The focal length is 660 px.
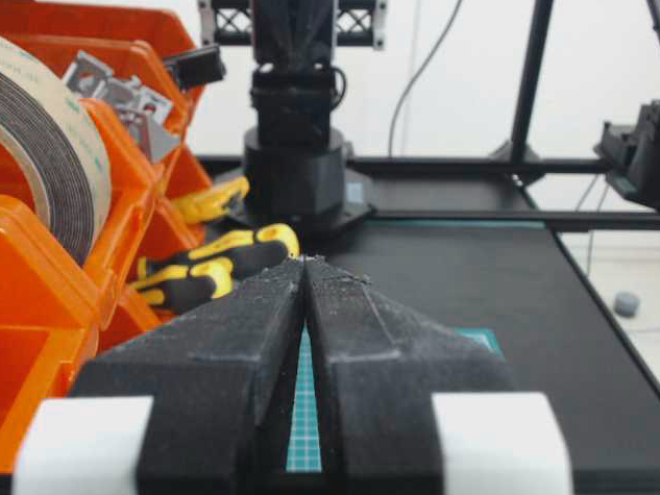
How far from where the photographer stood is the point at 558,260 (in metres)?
0.757

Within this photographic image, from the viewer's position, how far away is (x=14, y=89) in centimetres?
22.3

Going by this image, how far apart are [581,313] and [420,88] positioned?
1105 mm

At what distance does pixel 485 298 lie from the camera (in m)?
0.683

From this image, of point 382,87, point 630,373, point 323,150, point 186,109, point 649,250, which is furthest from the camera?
point 649,250

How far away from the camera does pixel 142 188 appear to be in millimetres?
311

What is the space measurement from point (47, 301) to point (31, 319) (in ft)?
0.033

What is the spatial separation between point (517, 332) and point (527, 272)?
116mm

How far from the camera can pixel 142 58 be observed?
0.372 metres

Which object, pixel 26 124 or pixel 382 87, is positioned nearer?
pixel 26 124

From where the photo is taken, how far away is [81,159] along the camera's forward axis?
240 millimetres

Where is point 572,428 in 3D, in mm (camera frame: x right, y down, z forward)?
(192, 144, 527)

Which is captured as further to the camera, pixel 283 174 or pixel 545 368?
pixel 283 174

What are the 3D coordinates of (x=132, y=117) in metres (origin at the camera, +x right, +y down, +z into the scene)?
(-0.100, -0.066, 0.335)

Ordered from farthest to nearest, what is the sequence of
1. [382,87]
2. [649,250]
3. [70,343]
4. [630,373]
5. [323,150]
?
1. [649,250]
2. [382,87]
3. [323,150]
4. [630,373]
5. [70,343]

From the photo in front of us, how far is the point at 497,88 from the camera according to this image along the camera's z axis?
169.8 cm

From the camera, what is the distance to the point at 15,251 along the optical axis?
0.661 feet

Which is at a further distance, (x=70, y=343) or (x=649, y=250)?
(x=649, y=250)

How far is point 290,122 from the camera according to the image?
0.738m

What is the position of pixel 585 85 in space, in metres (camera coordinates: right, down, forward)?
(0.662, -0.419, 1.725)

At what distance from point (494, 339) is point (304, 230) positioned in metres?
0.253

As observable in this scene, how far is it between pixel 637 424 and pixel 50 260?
48.6 cm

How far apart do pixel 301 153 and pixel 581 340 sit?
35.6 centimetres
